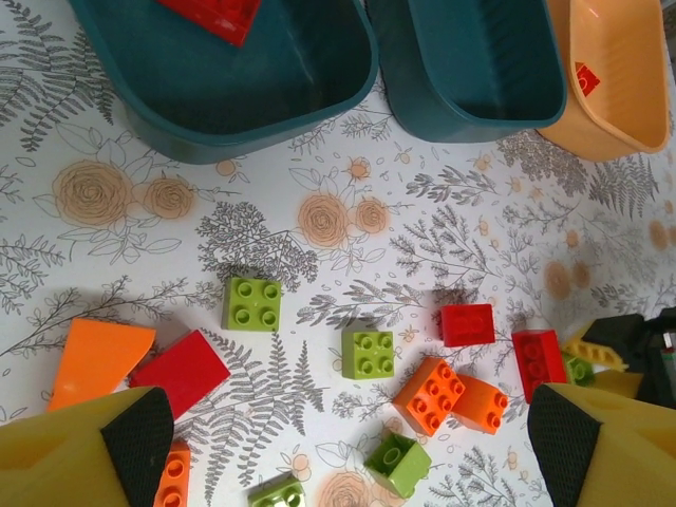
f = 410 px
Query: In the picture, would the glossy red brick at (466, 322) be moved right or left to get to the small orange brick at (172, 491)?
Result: left
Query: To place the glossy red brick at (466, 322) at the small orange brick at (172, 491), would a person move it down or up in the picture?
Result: down
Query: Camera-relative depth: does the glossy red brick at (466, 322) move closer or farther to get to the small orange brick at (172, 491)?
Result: closer
